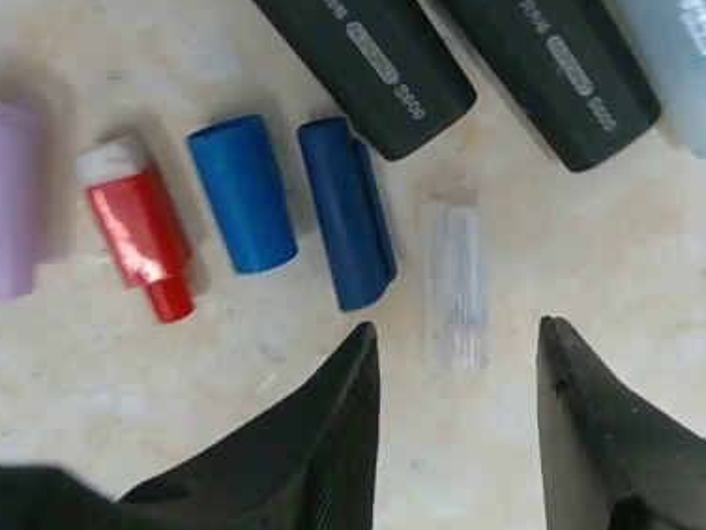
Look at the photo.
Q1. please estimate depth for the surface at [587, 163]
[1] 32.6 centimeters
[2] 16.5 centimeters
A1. 2

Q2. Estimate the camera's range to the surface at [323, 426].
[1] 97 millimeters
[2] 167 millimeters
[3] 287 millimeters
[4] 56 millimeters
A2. 1

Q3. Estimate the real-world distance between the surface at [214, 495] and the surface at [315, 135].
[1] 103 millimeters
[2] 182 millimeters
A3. 1

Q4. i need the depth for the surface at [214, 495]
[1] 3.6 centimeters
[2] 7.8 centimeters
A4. 2

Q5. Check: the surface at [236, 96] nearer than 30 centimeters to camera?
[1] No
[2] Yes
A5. 2

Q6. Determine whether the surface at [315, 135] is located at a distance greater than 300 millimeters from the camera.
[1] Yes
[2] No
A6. 2

